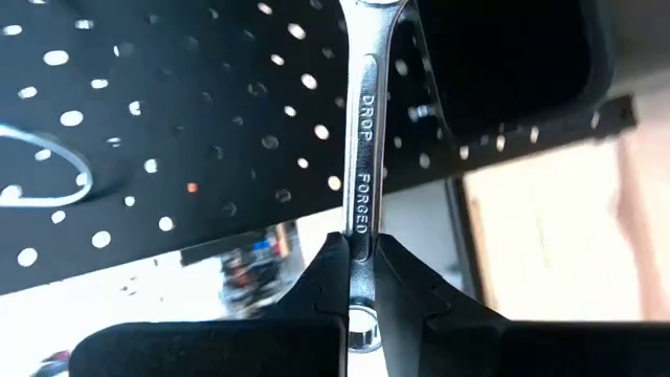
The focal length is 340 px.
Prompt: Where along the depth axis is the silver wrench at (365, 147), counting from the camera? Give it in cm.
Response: 9.2 cm

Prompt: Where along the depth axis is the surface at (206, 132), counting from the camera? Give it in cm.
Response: 14.5 cm

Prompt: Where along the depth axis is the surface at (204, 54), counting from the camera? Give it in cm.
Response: 14.6 cm

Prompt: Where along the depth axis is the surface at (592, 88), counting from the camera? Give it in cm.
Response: 9.5 cm

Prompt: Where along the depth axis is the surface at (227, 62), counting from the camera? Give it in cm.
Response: 14.9 cm

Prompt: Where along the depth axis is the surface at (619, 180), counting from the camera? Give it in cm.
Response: 25.9 cm

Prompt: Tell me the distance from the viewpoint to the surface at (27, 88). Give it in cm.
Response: 13.0 cm

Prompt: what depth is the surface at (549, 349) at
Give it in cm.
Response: 3.5 cm

